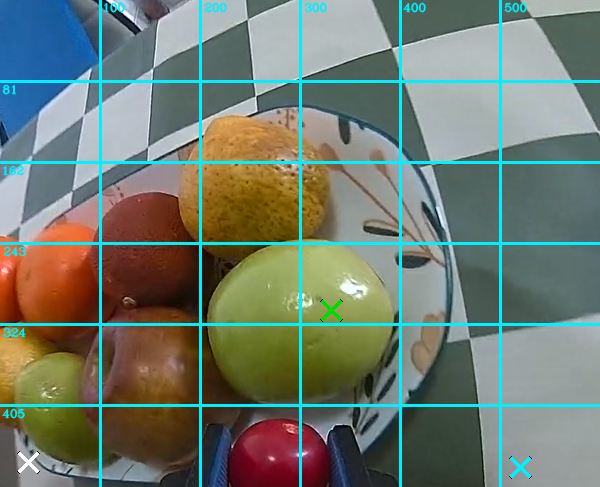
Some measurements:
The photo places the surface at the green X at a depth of 12.2 cm.
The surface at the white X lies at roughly 23.7 cm from the camera.
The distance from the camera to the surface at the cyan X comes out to 12.6 cm.
